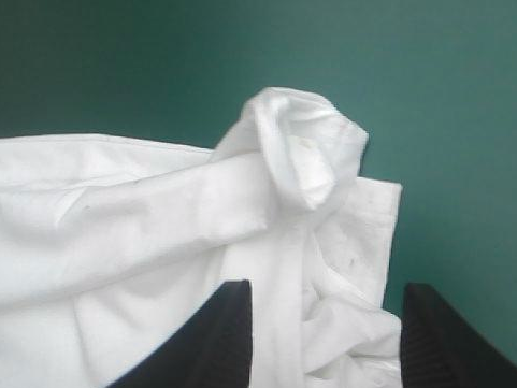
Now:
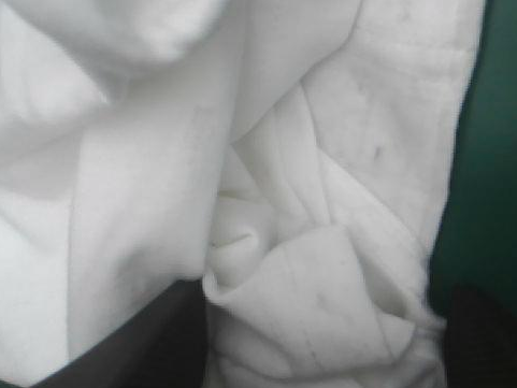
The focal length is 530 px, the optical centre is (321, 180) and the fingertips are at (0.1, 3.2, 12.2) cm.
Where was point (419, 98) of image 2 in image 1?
[375, 235]
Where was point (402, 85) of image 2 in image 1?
[367, 229]
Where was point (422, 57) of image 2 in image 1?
[377, 217]
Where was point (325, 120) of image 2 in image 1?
[325, 247]
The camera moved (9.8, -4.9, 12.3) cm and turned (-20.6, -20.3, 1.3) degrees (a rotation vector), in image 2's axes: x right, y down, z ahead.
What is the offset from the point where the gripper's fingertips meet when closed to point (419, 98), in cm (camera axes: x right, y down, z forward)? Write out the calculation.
In image 1: (375, 235)
Lens distortion: small
Without the rotation = (375, 235) rotated by (20.6, 20.3, -1.3) degrees = (587, 30)
Shift in x = 587 - 419 = 168 px
Pixels from centre = 587 - 321 = 266 px
Depth = (focal length * move right - pixels from centre * move ahead) / shift = (530 * 9.8 - 266 * 12.3) / 168 = (5194 - 3271.8) / 168 = 1922.2 / 168 = 11.4 cm
Right of the camera = (x - centre x) * depth / focal length = (419 - 321) * 11.4 / 530 = 2.1 cm
Down from the camera = (y - centre y) * depth / focal length = (98 - 180) * 11.4 / 530 = -1.8 cm
Offset = (right, down, depth) - fingertips = (2.1, -1.8, 11.4) - (0.1, 3.2, 12.2) = (2.0, -5.0, -0.8) cm
Would closing now pinch that exact spot? no
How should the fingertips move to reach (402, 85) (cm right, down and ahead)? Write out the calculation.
In image 1: (367, 229)
Lens distortion: small
Without the rotation = (367, 229) rotated by (20.6, 20.3, -1.3) degrees = (578, 24)
Shift in x = 578 - 402 = 176 px
Pixels from centre = 578 - 321 = 257 px
Depth = (focal length * move right - pixels from centre * move ahead) / shift = (530 * 9.8 - 257 * 12.3) / 176 = (5194 - 3161.1) / 176 = 2032.9 / 176 = 11.6 cm
Right of the camera = (x - centre x) * depth / focal length = (402 - 321) * 11.6 / 530 = 1.8 cm
Down from the camera = (y - centre y) * depth / focal length = (85 - 180) * 11.6 / 530 = -2.1 cm
Offset = (right, down, depth) - fingertips = (1.8, -2.1, 11.6) - (0.1, 3.2, 12.2) = (1.7, -5.3, -0.6) cm
Would closing now pinch that exact spot? no
